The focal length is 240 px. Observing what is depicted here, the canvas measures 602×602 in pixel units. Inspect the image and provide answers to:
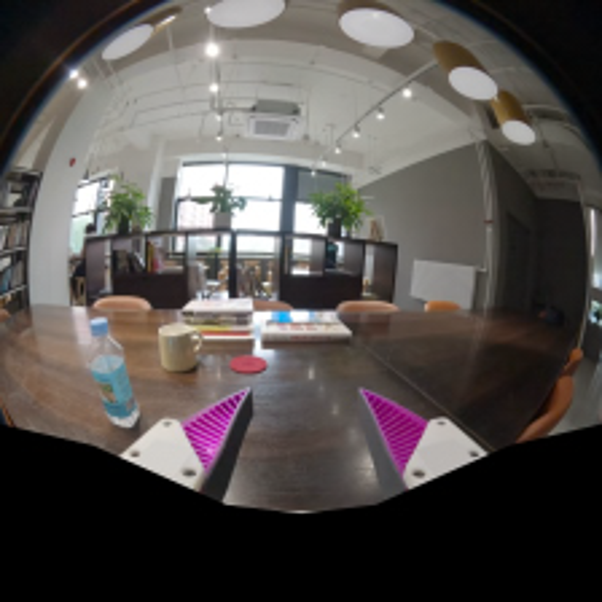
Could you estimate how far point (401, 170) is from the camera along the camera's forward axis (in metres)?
4.353

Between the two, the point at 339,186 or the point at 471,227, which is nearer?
the point at 339,186

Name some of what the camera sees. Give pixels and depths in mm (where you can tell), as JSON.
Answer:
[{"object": "table", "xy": [323, 404], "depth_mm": 399}, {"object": "mug", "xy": [178, 345], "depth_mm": 450}, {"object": "papers", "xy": [278, 323], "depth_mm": 774}, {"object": "water bottle", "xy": [114, 372]}]

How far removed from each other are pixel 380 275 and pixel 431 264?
1911 millimetres

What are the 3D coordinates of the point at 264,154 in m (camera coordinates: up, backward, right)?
(3.832, -5.273, -0.979)

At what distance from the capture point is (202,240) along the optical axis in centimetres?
564.8

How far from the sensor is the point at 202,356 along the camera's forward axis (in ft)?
1.826

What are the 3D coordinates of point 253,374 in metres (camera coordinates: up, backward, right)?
(-0.163, -0.491, -0.105)

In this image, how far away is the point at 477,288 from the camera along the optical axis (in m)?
2.663

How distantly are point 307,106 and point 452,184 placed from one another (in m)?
3.061

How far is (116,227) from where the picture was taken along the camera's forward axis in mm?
1545

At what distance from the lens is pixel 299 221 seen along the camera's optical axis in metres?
6.263

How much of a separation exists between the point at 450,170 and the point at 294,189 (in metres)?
4.227

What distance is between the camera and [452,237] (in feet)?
10.247

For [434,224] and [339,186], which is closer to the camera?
[339,186]

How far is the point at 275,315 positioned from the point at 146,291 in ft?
4.620

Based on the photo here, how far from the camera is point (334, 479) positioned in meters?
0.224

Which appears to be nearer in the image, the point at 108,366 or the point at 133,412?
the point at 108,366
